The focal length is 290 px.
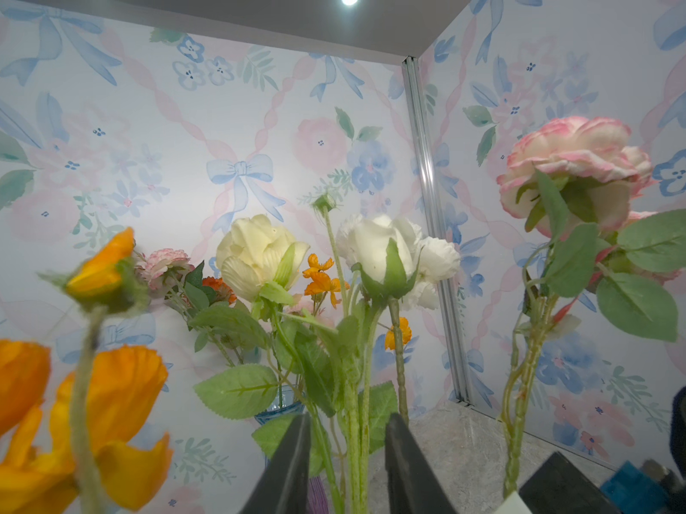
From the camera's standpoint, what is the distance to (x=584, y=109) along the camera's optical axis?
1.700 ft

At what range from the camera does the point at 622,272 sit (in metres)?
0.181

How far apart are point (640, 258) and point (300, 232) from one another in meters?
0.602

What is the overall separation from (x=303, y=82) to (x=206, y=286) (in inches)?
21.27

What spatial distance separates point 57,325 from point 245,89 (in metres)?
0.570

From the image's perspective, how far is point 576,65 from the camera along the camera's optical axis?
52.1cm

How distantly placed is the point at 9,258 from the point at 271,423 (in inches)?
22.73

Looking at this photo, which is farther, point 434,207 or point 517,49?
point 434,207

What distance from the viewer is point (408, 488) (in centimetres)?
6.3

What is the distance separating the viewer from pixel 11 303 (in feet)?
1.546

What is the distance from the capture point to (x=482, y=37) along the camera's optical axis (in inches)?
26.48

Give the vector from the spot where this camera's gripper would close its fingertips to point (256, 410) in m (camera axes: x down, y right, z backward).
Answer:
(0.044, -0.059, -0.100)

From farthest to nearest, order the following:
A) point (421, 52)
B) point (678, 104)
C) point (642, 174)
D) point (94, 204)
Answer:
point (421, 52)
point (94, 204)
point (678, 104)
point (642, 174)

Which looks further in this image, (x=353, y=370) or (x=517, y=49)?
(x=517, y=49)

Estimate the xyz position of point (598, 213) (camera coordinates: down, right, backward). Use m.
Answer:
(-0.025, 0.157, -0.175)

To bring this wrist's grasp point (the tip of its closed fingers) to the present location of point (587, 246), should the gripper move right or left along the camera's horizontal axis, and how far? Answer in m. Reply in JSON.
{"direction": "right", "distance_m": 0.111}

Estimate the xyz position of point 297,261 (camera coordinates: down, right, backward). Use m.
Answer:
(0.004, -0.037, -0.238)

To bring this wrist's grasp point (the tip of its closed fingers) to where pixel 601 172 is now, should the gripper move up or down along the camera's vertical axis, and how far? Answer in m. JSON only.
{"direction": "up", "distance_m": 0.096}

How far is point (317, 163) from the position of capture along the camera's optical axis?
739mm

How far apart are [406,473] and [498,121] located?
0.769 meters

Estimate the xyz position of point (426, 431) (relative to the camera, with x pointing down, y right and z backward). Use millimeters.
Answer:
(402, 207, -696)

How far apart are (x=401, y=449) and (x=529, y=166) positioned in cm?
17.2

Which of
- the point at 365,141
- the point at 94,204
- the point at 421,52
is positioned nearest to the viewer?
the point at 94,204

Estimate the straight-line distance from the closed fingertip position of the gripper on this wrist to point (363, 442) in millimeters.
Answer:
93

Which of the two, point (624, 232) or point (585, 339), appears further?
point (585, 339)

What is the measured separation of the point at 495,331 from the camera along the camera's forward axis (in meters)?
0.749

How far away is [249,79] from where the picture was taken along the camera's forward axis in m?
0.685
